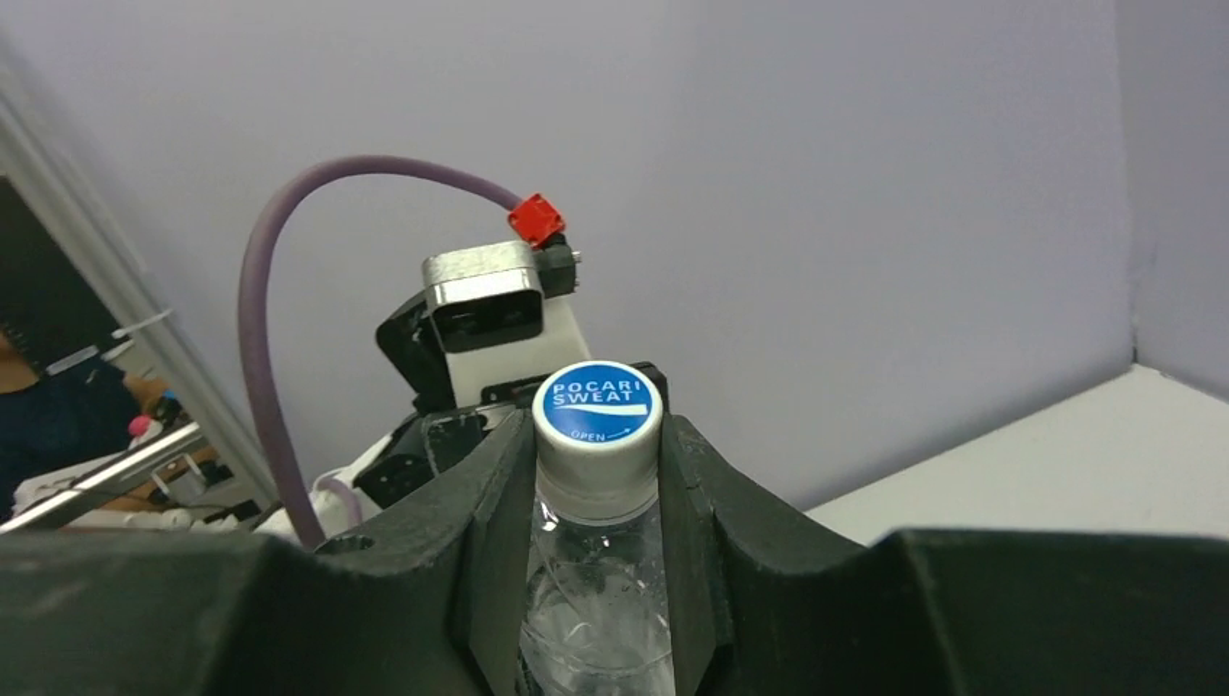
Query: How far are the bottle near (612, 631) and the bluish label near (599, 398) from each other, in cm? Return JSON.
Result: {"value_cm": 7}
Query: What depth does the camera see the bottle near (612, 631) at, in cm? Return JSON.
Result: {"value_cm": 17}
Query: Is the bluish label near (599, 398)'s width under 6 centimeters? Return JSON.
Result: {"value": true}
